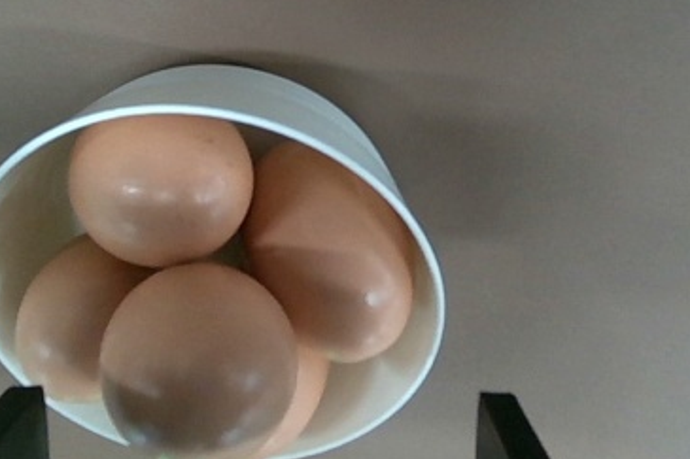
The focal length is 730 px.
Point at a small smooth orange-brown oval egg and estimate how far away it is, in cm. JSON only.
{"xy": [157, 184], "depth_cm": 16.1}
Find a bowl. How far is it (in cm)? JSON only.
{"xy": [19, 221], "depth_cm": 19.5}
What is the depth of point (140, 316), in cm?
16.0
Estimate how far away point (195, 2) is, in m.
0.19
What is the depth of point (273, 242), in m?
0.17
